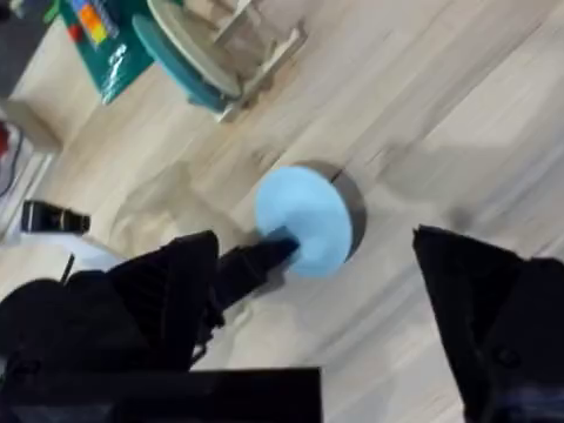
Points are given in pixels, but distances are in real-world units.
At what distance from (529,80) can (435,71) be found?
0.255ft

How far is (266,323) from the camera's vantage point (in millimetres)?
474

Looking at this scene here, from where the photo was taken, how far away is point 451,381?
389 millimetres

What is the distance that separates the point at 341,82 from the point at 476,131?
0.135 metres

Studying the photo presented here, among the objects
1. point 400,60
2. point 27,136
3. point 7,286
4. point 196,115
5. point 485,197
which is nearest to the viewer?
point 485,197

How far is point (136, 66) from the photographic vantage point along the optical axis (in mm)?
522

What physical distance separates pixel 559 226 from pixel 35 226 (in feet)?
1.404

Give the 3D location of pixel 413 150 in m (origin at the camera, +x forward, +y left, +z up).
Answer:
(0.389, -0.121, 0.056)

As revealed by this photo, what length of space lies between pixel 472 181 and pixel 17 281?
63.7cm

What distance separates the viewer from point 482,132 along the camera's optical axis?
362 millimetres

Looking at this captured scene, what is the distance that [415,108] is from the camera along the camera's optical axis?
0.386m

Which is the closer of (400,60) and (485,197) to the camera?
(485,197)

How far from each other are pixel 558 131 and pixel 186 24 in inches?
12.79

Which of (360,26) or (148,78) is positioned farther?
(148,78)

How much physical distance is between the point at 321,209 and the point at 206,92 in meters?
0.151

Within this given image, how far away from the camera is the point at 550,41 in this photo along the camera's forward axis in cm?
33.5

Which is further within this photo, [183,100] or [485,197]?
[183,100]

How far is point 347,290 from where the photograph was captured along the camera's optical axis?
429mm

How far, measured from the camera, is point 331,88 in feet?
1.378

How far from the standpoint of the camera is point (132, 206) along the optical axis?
0.545 m

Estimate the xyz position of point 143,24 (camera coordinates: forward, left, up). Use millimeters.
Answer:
(389, 122, 167)

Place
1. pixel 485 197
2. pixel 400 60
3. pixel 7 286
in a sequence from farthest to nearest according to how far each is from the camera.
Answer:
pixel 7 286 → pixel 400 60 → pixel 485 197

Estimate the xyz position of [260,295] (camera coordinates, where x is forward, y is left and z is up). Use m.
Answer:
(0.474, 0.023, -0.092)
